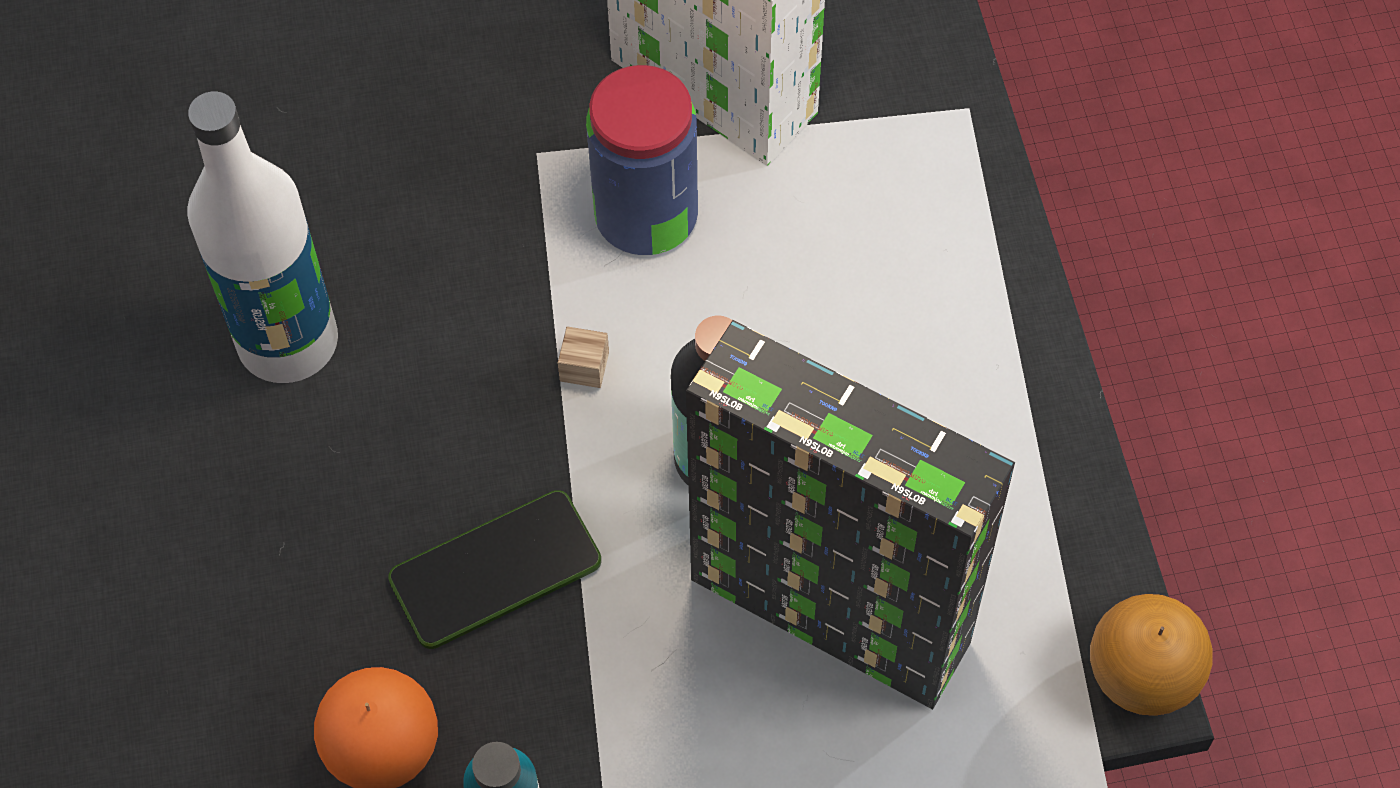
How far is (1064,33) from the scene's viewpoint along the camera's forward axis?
2.90m

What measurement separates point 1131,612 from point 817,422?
12.36 inches

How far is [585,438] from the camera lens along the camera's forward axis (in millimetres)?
1773

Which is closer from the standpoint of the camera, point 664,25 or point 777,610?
point 777,610

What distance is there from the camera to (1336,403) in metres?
2.67

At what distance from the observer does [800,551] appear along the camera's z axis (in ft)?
5.15

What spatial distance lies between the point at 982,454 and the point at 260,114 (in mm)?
739

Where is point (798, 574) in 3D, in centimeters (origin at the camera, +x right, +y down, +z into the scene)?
(6.5, 11.9, 160.4)

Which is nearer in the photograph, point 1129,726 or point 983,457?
point 983,457

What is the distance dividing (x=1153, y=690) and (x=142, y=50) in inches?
36.92

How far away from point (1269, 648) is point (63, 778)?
1.36m

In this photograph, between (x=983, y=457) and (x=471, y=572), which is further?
(x=471, y=572)

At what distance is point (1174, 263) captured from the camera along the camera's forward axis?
9.048 ft

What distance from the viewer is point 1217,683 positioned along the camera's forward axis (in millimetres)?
2525

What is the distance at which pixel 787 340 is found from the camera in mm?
1809

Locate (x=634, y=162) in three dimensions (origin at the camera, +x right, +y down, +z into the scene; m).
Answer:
(-0.047, -0.165, 1.728)

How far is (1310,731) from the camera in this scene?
2500 mm
